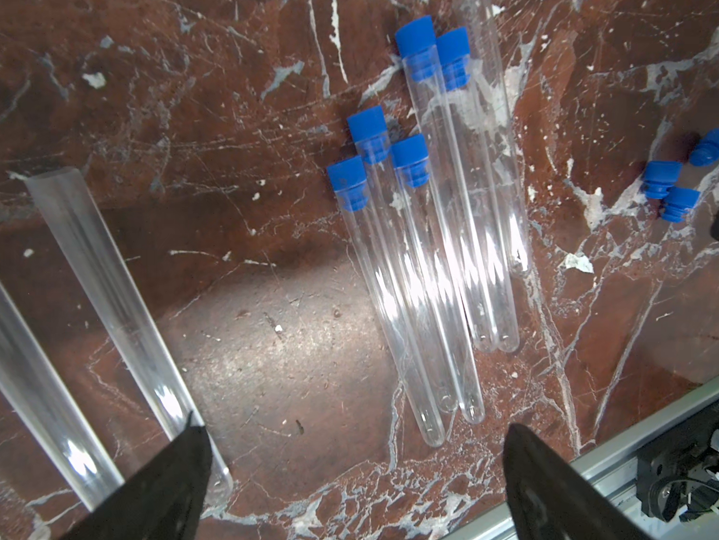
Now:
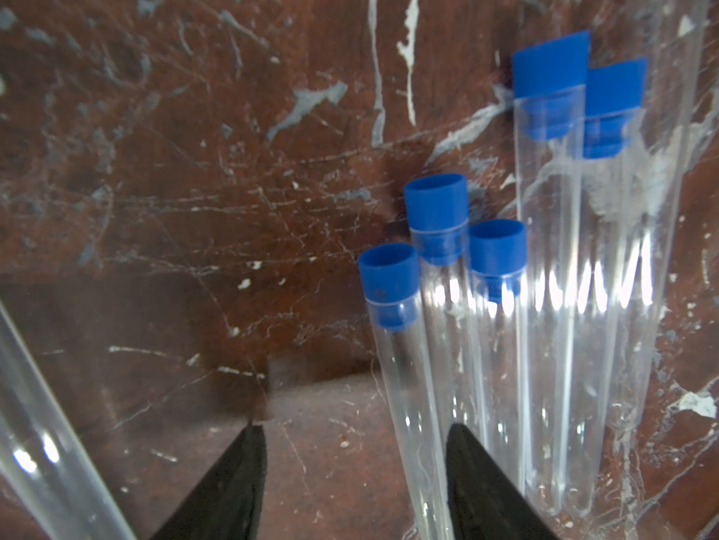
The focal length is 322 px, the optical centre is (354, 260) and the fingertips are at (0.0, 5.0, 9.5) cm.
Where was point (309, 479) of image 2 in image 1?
[317, 349]
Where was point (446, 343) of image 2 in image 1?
[393, 227]
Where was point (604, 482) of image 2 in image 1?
[531, 334]
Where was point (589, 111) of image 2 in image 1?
[442, 60]
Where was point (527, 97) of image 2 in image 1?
[407, 56]
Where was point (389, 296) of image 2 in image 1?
[348, 182]
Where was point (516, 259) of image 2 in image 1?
[421, 151]
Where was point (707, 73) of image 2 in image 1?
[512, 36]
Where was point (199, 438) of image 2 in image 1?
[235, 319]
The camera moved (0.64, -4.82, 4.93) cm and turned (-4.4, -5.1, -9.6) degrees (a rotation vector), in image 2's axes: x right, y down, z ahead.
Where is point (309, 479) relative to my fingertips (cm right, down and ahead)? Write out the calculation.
Same point in image 1: (317, 349)
Lens distortion: small
Corrected for the turn = (317, 349) rotated by (4.4, 5.1, 9.6) degrees = (334, 318)
Shift in y = 318 - 479 = -161 px
Pixels from centre = 318 - 260 = 58 px
Depth = (focal length · move down - pixels from centre · move ahead) / shift = (322 · (-4.82) - 58 · 4.93) / (-161) = (-1552.04 - 285.94) / (-161) = -1837.98 / (-161) = 11.4 cm
Right of the camera ≈ -1.6 cm
Down from the camera ≈ 7.3 cm
From the fingertips = (right, down, depth) - fingertips = (-1.6, 7.3, 11.4) - (0.0, 5.0, 9.5) = (-1.6, 2.3, 1.9) cm
Between the fingers? no
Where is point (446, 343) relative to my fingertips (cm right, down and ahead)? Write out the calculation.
Same point in image 1: (393, 227)
Lens distortion: small
Corrected for the turn = (393, 227) rotated by (4.4, 5.1, 9.6) degrees = (430, 211)
Shift in y = 211 - 343 = -132 px
Pixels from centre = 211 - 260 = -49 px
Depth = (focal length · move down - pixels from centre · move ahead) / shift = (322 · (-4.82) - (-49) · 4.93) / (-132) = (-1552.04 - (-241.57)) / (-132) = -1310.47 / (-132) = 9.9 cm
Right of the camera ≈ 2.9 cm
Down from the camera ≈ 2.4 cm
From the fingertips = (right, down, depth) - fingertips = (2.9, 2.4, 9.9) - (0.0, 5.0, 9.5) = (2.9, -2.6, 0.4) cm
Between the fingers? no
